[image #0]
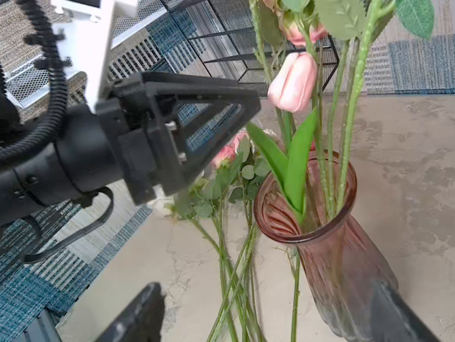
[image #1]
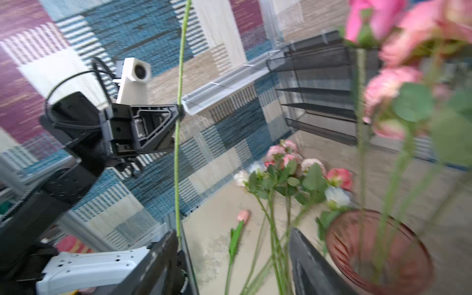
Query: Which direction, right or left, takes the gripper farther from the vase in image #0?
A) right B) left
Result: B) left
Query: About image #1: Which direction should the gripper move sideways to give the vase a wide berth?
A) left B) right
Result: A) left
